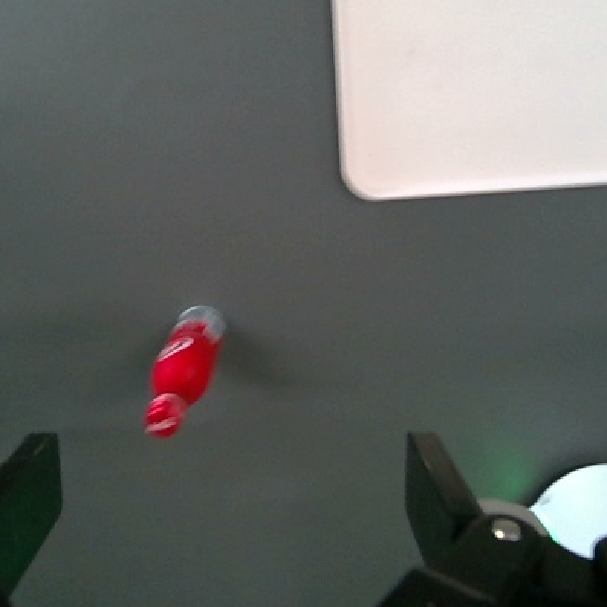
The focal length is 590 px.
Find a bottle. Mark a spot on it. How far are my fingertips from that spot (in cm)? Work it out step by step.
Where the fingertips would meet: pixel (227, 443), depth ≈ 15.5 cm
Bottle: pixel (187, 358), depth ≈ 52.3 cm
Forward = object depth − fingertip depth = 52.3 − 15.5 = 36.8 cm
Right of the fingertips ≈ -5.8 cm
Down from the fingertips ≈ 5.1 cm
Distance = √(forward² + right² + down²) = √(36.8² + (-5.8)² + 5.1²) = 37.6 cm
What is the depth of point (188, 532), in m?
0.706
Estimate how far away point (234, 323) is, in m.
0.634
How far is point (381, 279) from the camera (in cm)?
61.5
